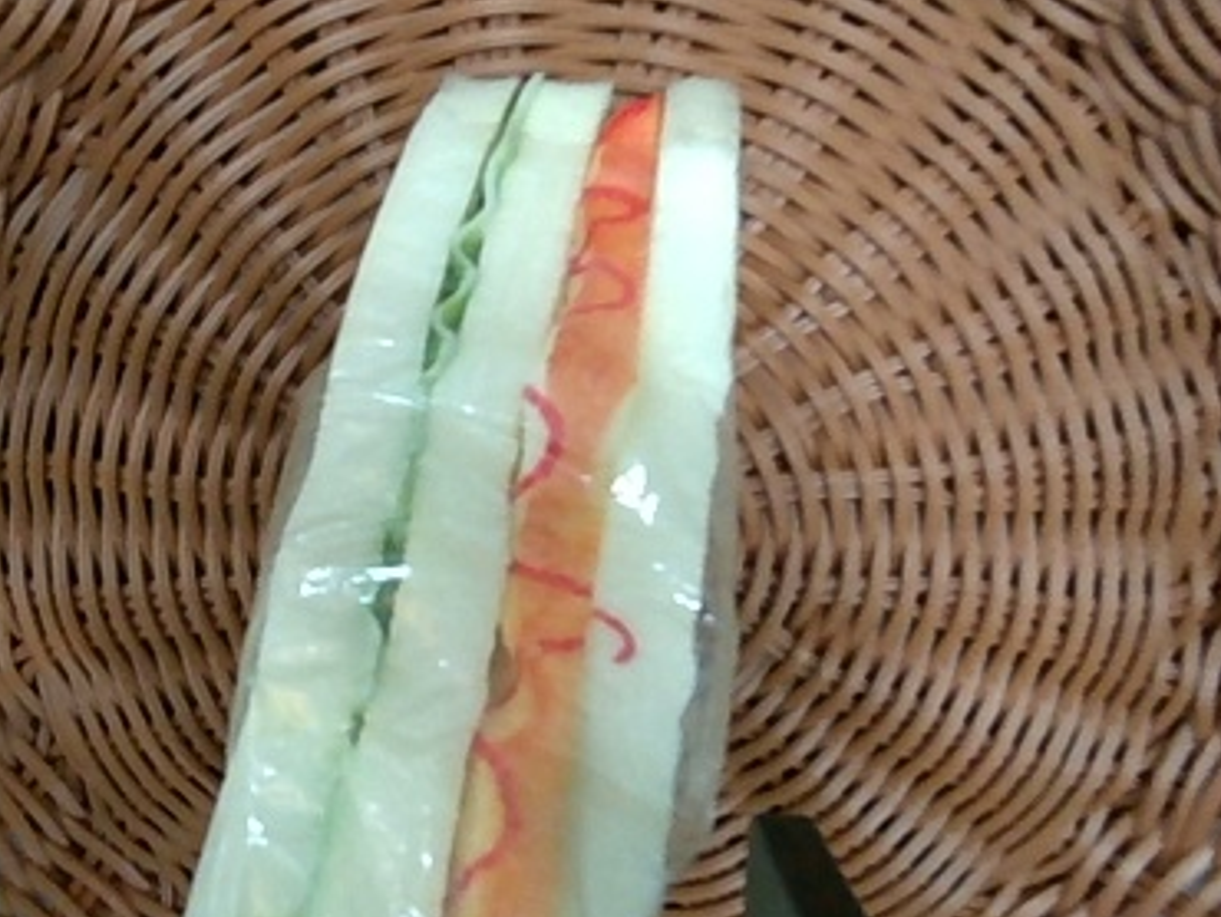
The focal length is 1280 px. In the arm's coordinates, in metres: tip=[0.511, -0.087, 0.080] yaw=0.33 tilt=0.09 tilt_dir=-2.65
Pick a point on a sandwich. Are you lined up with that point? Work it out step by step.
Sandwich: at (486, 674)
Going straight down, the gripper lands at: (379, 835)
Offset right in the image ≈ 0.015 m
Offset up in the image ≈ 0.030 m
Image right, in the arm's axes = (cos(yaw), sin(yaw)) = (cos(0.33), sin(0.33)) = (0.946, 0.324)
Image up, in the arm's axes = (-sin(yaw), cos(yaw)) = (-0.324, 0.946)
Move = offset right * image right + offset up * image up = 0.015 * (0.946, 0.324) + 0.030 * (-0.324, 0.946) = (0.004, 0.033) m
New position = tip + move = (0.511, -0.087) + (0.004, 0.033) = (0.515, -0.054) m
Length of the move = sqrt(0.004^2 + 0.033^2) = 0.033 m
Lined up (within 0.02 m)? 0.033 >= 0.02, so no
